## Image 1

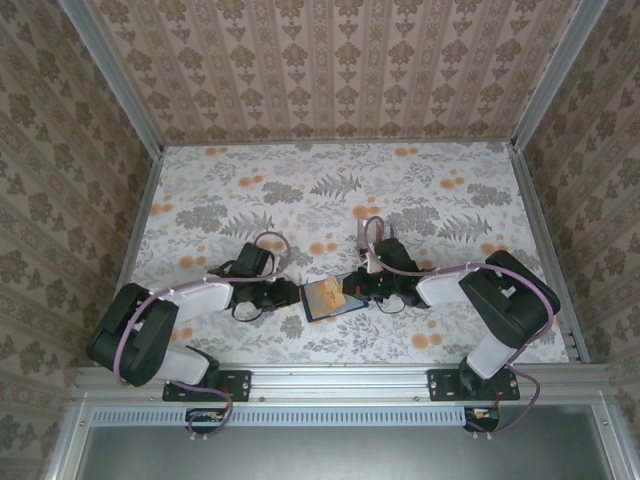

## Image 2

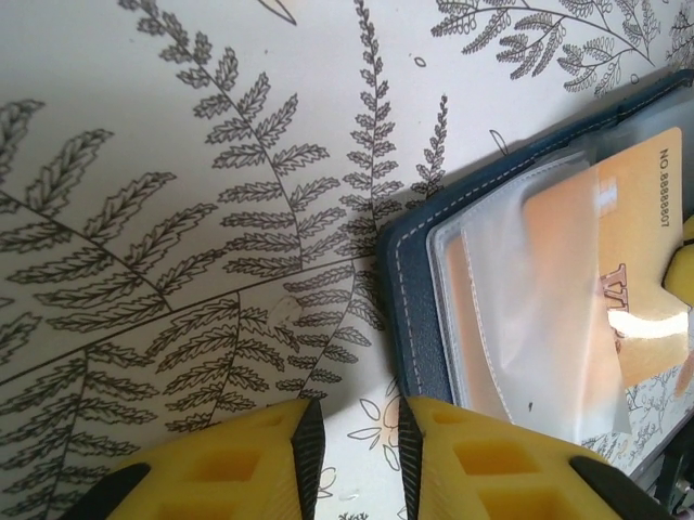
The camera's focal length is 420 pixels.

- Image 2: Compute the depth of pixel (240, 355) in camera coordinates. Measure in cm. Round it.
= 8
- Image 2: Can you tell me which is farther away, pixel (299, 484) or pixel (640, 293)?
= pixel (640, 293)
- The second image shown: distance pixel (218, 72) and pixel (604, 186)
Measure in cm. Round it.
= 10
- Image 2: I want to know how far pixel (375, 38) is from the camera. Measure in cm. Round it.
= 8
